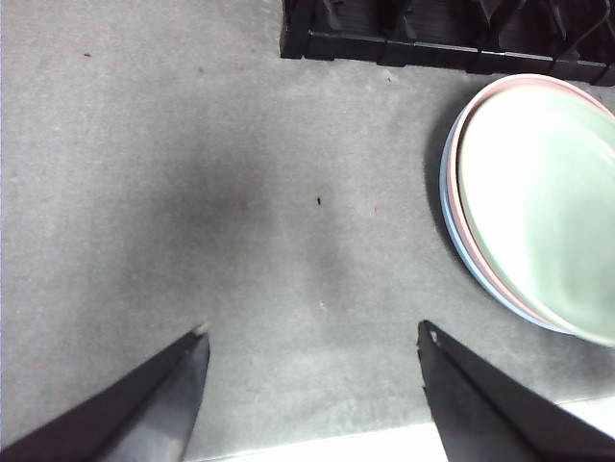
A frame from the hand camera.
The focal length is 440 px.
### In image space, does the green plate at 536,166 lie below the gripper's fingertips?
No.

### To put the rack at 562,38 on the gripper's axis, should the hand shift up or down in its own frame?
Up.

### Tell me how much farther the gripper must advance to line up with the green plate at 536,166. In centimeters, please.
25.2 centimeters.

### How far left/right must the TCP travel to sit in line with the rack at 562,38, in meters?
Right: 0.207 meters.

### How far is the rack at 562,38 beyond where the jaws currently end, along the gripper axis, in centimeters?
29.6 centimeters.

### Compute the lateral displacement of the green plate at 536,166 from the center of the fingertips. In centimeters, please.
Right: 18.1 centimeters.

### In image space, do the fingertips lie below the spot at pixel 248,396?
No.

